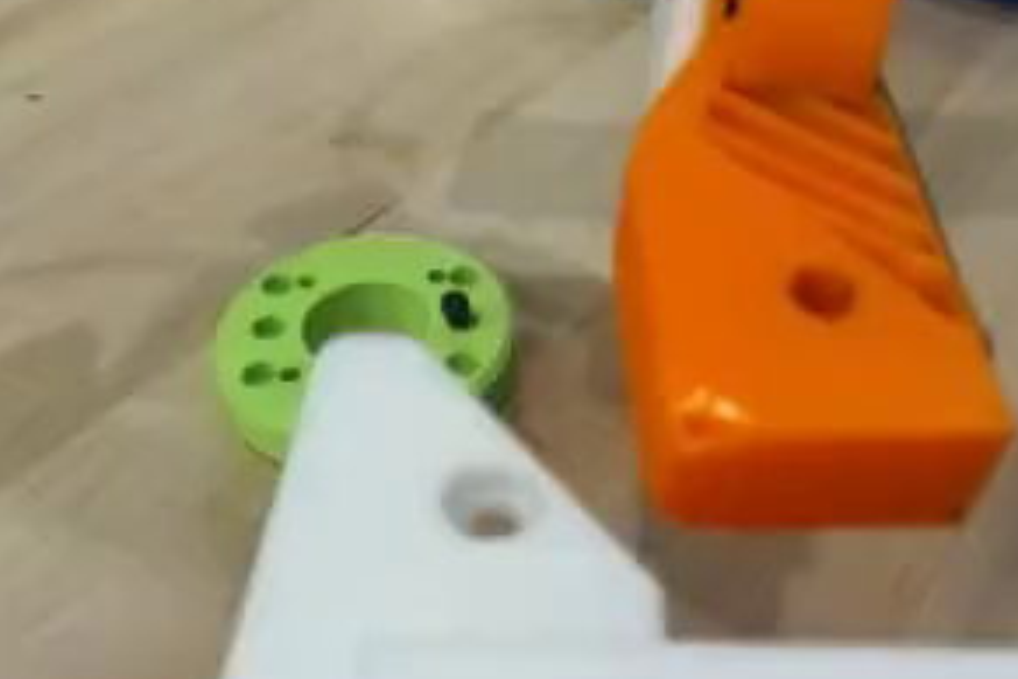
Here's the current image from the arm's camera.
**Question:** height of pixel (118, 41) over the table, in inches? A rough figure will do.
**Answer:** Relative to the table, the height of pixel (118, 41) is 0in.

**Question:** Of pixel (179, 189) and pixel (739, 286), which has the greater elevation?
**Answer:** Of pixel (179, 189) and pixel (739, 286), pixel (739, 286) is higher.

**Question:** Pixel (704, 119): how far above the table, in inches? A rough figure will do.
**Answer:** Measured up from the table, pixel (704, 119) is at 7in.

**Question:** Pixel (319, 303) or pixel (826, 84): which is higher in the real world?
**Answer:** The one that's higher is pixel (826, 84).

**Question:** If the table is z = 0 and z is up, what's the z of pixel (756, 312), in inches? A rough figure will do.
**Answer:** Measured up from the table, pixel (756, 312) is at 7in.

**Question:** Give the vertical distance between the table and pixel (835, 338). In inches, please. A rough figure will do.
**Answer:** Relative to the table, the height of pixel (835, 338) is 7in.

